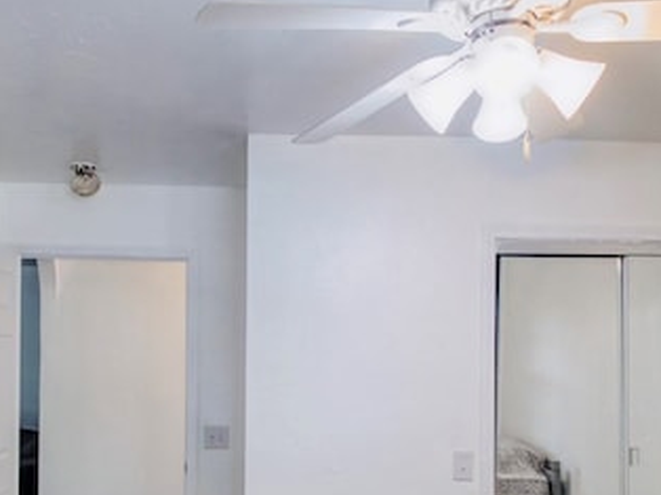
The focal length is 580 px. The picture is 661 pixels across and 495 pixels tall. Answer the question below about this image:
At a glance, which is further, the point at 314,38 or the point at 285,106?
the point at 285,106

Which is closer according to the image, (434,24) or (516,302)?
(434,24)

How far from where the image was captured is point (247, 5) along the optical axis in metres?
1.01

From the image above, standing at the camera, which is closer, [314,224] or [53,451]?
[314,224]

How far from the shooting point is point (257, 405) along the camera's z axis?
217 cm

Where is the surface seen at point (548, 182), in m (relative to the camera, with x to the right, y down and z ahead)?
(0.84, -0.23, 2.48)

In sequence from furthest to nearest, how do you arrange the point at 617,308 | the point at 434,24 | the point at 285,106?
the point at 617,308, the point at 285,106, the point at 434,24

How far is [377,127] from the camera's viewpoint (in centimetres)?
232

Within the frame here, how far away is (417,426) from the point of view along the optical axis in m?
2.23

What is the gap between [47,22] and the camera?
1.50 meters

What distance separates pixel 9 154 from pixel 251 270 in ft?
3.96

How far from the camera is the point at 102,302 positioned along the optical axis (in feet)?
12.3

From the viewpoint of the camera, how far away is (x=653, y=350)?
8.02 ft

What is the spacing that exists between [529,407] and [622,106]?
1138 mm

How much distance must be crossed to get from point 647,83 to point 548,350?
100 cm

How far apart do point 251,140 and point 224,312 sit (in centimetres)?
100

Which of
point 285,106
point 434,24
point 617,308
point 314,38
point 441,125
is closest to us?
point 434,24

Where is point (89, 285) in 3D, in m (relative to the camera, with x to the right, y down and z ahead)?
(-1.63, 0.26, 3.75)

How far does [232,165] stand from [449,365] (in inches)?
50.9

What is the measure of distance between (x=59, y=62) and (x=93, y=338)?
2.44 meters

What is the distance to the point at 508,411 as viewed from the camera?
234 centimetres

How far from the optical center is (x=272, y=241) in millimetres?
2287

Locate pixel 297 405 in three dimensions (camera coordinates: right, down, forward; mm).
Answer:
(-132, 622, 2191)
